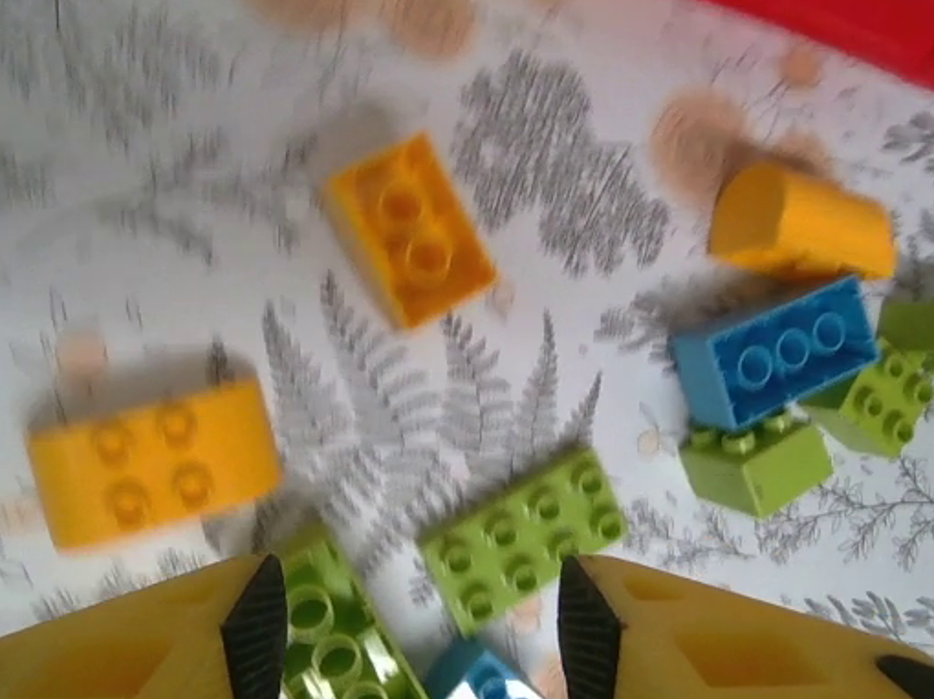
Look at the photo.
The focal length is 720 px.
The rounded orange block @ 152,462 is out of line with the gripper, and to fix that it must be moved in the image to the right.
Between the orange brick @ 407,255 and the long blue brick @ 773,350, the object the gripper's fingertips would have to travel farther to reach is the long blue brick.
